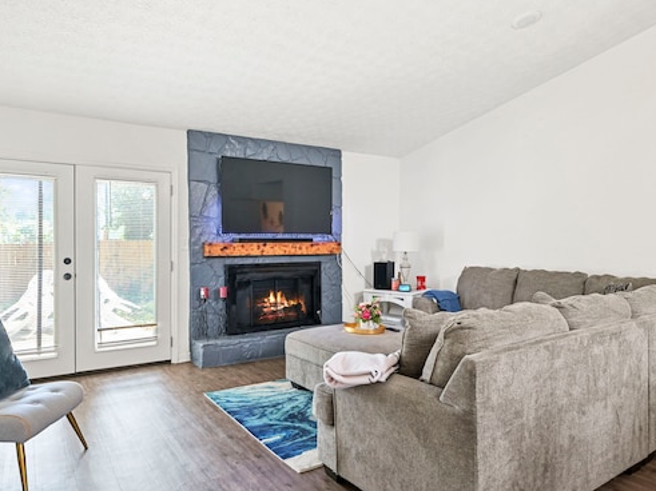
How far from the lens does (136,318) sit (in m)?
4.48

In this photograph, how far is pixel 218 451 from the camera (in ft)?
8.98

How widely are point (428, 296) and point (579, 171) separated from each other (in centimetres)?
187

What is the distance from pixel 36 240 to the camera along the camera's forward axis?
3979 millimetres

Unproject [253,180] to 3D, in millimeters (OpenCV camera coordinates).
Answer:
(-830, -720, 5076)

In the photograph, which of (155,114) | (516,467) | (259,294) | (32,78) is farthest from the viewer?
(259,294)

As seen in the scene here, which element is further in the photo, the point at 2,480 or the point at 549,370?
the point at 2,480

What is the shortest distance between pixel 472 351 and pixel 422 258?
425 centimetres

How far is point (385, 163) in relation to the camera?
630 cm

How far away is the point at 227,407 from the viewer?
3418 millimetres

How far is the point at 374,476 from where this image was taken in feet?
7.04

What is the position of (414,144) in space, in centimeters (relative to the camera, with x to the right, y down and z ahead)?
(112, -130, 598)

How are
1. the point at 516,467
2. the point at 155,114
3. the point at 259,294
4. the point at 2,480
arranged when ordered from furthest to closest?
the point at 259,294 > the point at 155,114 > the point at 2,480 > the point at 516,467

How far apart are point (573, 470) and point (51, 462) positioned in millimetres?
2704

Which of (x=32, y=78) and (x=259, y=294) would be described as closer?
(x=32, y=78)

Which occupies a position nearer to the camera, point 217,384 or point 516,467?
point 516,467

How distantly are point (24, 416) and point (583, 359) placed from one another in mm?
2609

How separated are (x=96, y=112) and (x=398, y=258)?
3963 mm

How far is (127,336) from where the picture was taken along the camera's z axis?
175 inches

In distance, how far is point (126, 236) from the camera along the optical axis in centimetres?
440

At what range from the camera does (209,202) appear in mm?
4829

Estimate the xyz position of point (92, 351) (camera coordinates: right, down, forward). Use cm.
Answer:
(-220, 99, 427)

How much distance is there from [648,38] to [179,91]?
4.00 metres
